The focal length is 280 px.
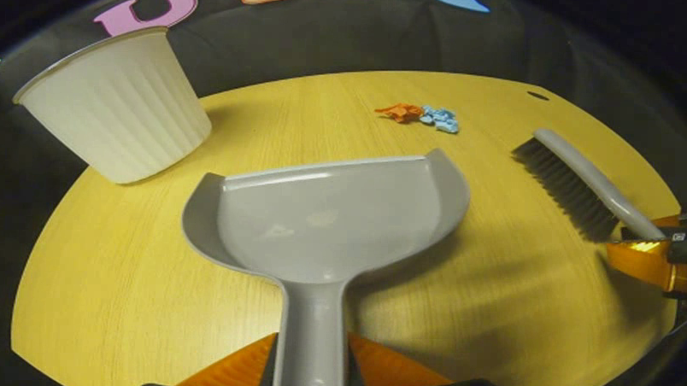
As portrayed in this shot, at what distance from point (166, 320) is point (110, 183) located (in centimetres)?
31.5

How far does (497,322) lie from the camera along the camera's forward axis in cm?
14.0

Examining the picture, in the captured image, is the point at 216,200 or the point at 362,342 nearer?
the point at 362,342

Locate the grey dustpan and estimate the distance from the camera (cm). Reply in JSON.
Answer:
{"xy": [327, 215], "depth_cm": 21.2}

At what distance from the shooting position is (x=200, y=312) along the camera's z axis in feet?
0.52

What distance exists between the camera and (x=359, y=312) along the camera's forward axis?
0.509ft

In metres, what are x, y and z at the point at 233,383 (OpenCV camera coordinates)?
(-0.038, 0.078, 0.070)

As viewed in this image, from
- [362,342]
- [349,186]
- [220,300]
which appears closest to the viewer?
[362,342]

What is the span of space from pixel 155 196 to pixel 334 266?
238mm

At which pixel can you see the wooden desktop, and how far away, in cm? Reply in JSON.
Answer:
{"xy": [126, 270], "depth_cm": 18.8}

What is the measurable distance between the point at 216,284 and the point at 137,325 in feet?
0.27

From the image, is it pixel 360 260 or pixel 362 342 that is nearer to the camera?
pixel 362 342

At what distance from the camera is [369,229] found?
200 millimetres

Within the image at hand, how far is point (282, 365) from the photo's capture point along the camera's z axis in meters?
0.09

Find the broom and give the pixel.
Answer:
[571, 185]

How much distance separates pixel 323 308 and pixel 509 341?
12.8 cm

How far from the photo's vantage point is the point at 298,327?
11.3 cm

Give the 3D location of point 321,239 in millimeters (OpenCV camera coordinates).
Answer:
(-16, 38, 196)

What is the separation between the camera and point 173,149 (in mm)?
303

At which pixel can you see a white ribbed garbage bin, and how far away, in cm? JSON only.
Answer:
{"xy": [118, 113], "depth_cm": 21.1}

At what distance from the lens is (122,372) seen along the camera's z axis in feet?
0.36
